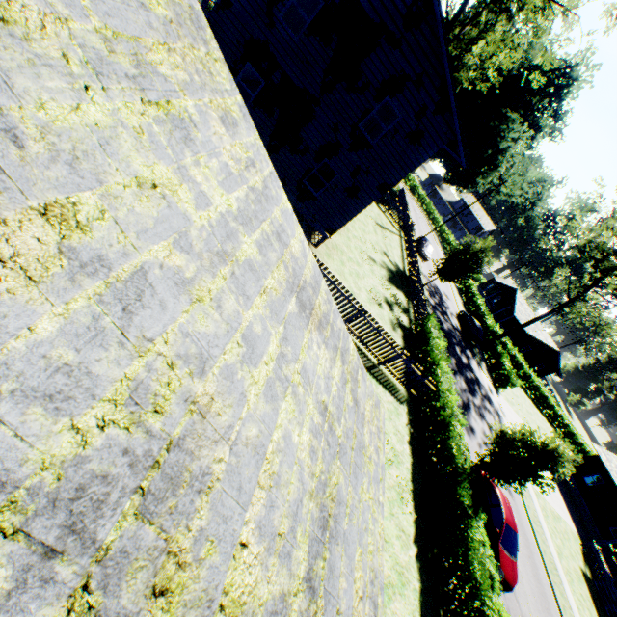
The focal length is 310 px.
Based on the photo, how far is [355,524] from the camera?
122 inches

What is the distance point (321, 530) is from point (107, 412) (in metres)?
2.07

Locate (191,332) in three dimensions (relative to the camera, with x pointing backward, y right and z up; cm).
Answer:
(-173, -66, -13)

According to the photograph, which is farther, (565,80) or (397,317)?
(565,80)

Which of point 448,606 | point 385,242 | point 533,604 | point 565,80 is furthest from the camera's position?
point 565,80

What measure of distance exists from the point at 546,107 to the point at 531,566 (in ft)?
176

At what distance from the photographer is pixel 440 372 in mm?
17438

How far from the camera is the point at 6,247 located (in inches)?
41.6

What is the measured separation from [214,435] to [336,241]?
19721 mm

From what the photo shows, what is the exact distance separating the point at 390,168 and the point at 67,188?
49.7ft

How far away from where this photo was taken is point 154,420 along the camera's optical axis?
140 centimetres

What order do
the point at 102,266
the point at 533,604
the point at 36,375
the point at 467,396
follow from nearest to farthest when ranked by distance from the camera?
the point at 36,375 < the point at 102,266 < the point at 533,604 < the point at 467,396

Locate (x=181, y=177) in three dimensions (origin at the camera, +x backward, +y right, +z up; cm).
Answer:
(-196, -81, 83)

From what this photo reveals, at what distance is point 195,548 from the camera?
4.70 ft

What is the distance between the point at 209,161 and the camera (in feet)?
7.50

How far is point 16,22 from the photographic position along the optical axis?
4.15ft

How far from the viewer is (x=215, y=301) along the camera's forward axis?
197 cm

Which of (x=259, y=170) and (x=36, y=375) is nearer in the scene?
(x=36, y=375)

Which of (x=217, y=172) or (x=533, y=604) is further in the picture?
(x=533, y=604)

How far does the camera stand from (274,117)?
14.1 metres

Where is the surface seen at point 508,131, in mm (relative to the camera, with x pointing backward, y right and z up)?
(-37531, 24337, 21522)

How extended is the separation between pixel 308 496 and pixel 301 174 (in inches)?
599

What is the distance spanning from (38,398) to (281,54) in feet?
52.3
